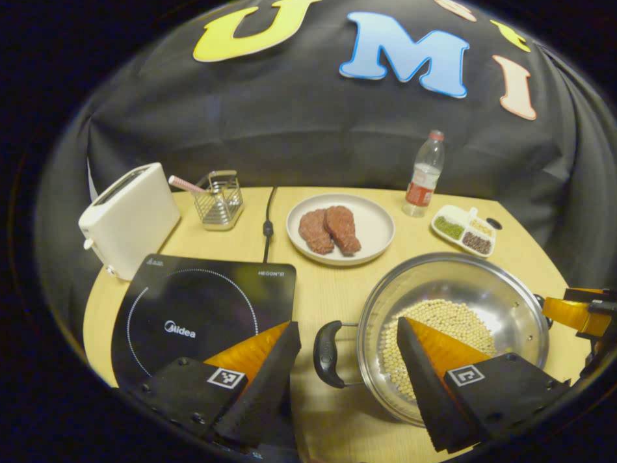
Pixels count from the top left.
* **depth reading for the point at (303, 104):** 41.8 cm
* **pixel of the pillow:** not found
